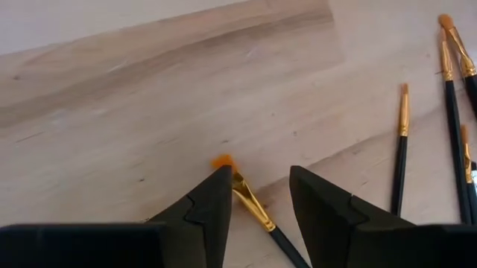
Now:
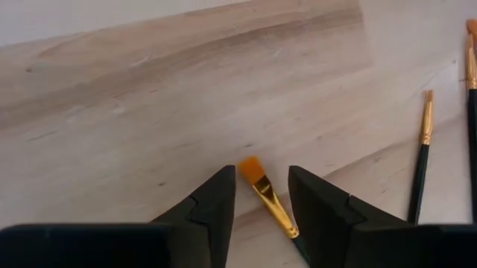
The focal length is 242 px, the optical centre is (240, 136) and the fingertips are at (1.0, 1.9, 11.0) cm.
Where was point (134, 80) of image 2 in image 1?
[114, 83]
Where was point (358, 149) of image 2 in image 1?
[335, 142]
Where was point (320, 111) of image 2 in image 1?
[295, 106]
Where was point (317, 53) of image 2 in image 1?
[290, 51]
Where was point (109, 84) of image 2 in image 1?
[91, 88]
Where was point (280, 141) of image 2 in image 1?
[257, 137]
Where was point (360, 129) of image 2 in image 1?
[336, 122]
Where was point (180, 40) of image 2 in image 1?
[156, 45]
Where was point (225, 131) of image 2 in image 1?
[202, 128]
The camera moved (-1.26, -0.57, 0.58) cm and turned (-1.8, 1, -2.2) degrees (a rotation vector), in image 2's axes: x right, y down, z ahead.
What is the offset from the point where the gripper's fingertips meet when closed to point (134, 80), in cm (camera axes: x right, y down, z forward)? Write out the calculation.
Same point in image 1: (114, 83)
Lens distortion: small
Without the rotation = (114, 83) rotated by (1.8, -1, 2.2) degrees = (110, 69)
Parallax in x = 110 - 134 = -24 px
Pixels from centre = 110 - 240 = -130 px
Depth = (focal length * move right - pixels from centre * move ahead) / parallax = (242 * (-1.26) - (-130) * 0.58) / (-24) = (-304.92 - (-75.4)) / (-24) = -229.52 / (-24) = 9.6 cm
Right of the camera = (x - centre x) * depth / focal length = (134 - 240) * 9.6 / 242 = -4.2 cm
Down from the camera = (y - centre y) * depth / focal length = (80 - 136) * 9.6 / 242 = -2.2 cm
Offset = (right, down, depth) - fingertips = (-4.2, -2.2, 9.6) - (1.0, 1.9, 11.0) = (-5.2, -4.1, -1.4) cm
Between the fingers? no
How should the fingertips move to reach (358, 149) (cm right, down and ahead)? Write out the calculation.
Same point in image 1: (335, 142)
Lens distortion: small
Without the rotation = (335, 142) rotated by (1.8, -1, 2.2) degrees = (330, 138)
Parallax in x = 330 - 358 = -28 px
Pixels from centre = 330 - 240 = 90 px
Depth = (focal length * move right - pixels from centre * move ahead) / parallax = (242 * (-1.26) - 90 * 0.58) / (-28) = (-304.92 - 52.2) / (-28) = -357.12 / (-28) = 12.8 cm
Right of the camera = (x - centre x) * depth / focal length = (358 - 240) * 12.8 / 242 = 6.2 cm
Down from the camera = (y - centre y) * depth / focal length = (149 - 136) * 12.8 / 242 = 0.7 cm
Offset = (right, down, depth) - fingertips = (6.2, 0.7, 12.8) - (1.0, 1.9, 11.0) = (5.2, -1.2, 1.8) cm
Between the fingers? no
